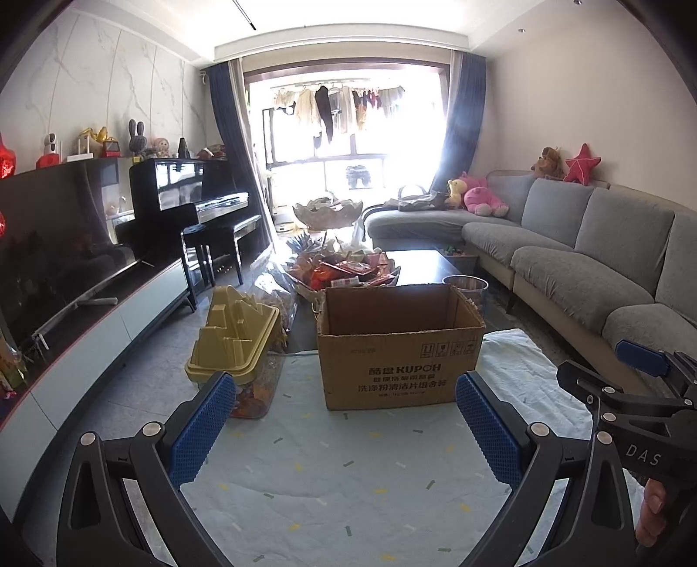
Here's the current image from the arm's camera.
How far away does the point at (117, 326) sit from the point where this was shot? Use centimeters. 91.1
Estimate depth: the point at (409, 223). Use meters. 1.917
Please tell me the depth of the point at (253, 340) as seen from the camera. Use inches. 15.8
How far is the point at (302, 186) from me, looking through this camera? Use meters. 4.072
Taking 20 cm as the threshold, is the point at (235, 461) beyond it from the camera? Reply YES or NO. YES
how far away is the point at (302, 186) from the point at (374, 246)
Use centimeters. 261.7
